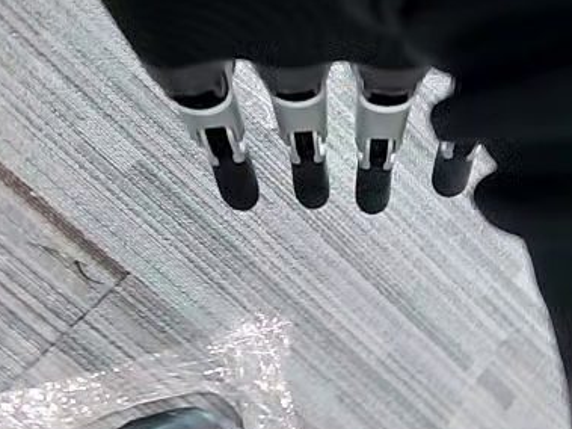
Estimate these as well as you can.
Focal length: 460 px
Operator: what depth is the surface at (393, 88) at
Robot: 13.4 cm
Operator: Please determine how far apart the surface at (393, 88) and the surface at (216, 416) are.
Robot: 51.2 cm
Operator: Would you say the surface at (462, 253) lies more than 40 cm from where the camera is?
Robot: yes
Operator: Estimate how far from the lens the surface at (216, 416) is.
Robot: 54.5 cm
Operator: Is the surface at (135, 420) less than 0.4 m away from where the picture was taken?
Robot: no
